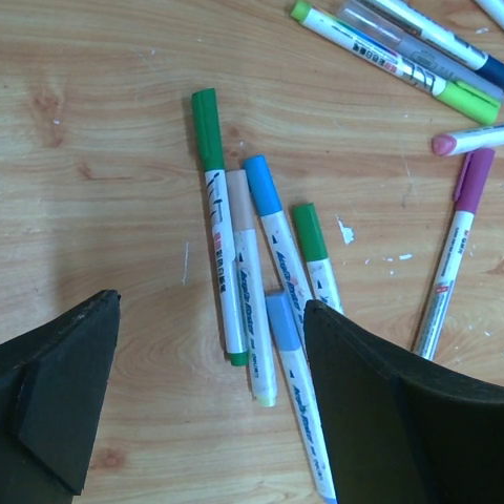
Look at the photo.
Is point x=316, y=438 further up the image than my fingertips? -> no
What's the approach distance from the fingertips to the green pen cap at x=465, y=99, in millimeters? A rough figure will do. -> 147mm
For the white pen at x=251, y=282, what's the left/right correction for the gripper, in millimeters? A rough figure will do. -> 20mm right
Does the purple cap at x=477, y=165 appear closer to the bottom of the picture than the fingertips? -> no
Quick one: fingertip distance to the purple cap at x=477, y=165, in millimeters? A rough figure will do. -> 199mm
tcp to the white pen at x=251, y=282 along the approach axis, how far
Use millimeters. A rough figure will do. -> 42mm
